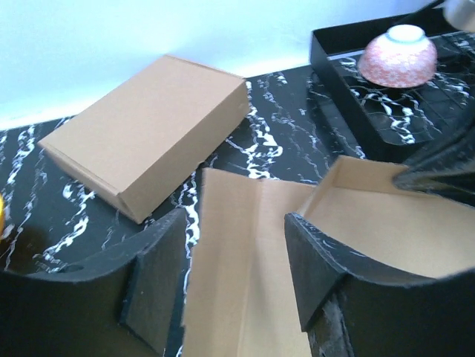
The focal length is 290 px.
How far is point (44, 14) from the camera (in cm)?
43.5
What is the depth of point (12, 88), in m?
0.510
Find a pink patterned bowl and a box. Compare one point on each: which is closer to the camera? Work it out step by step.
Pink patterned bowl: pixel (399, 59), depth ≈ 42.8 cm
Box: pixel (136, 144), depth ≈ 37.6 cm
Comparison: 37.6 < 42.8
Answer: box
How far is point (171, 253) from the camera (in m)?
0.118
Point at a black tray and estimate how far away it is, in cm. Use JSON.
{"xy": [433, 105], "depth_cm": 44.6}
